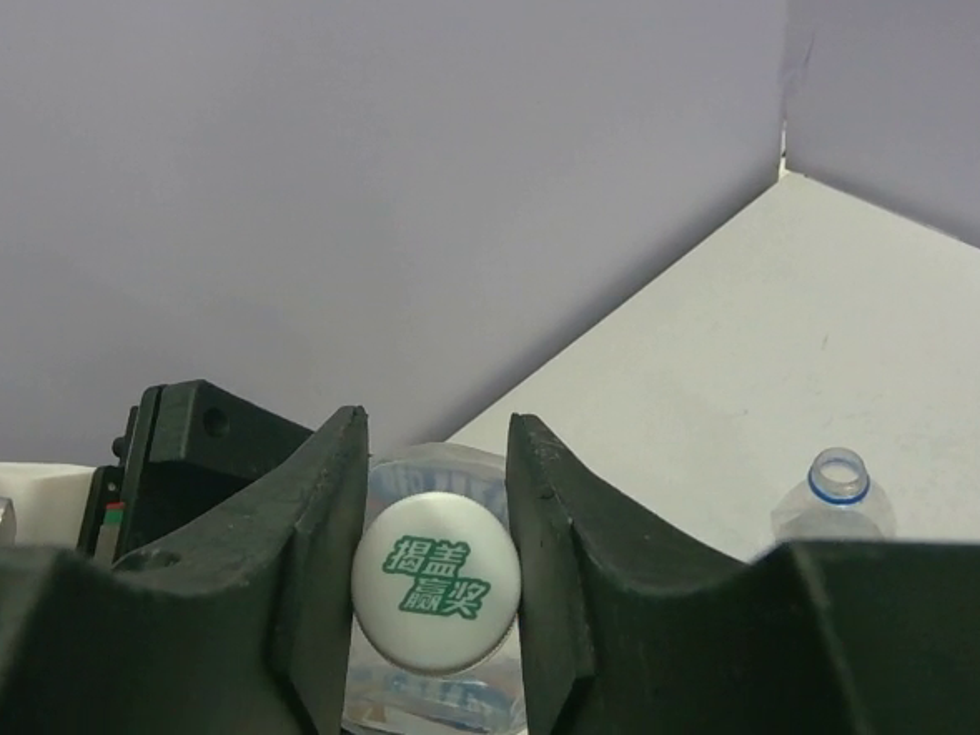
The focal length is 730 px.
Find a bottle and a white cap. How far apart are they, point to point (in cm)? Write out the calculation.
Bottle: at (836, 509), depth ≈ 39.7 cm
White cap: at (433, 561), depth ≈ 11.8 cm
Offset across the image ≈ 22.5 cm
Depth offset = 39.7 − 11.8 = 27.9 cm
Total distance = √(offset across the image² + depth offset²) = √(22.5² + 27.9²) = 35.8 cm
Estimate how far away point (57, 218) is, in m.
0.459
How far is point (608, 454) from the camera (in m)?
0.708
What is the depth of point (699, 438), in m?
0.688
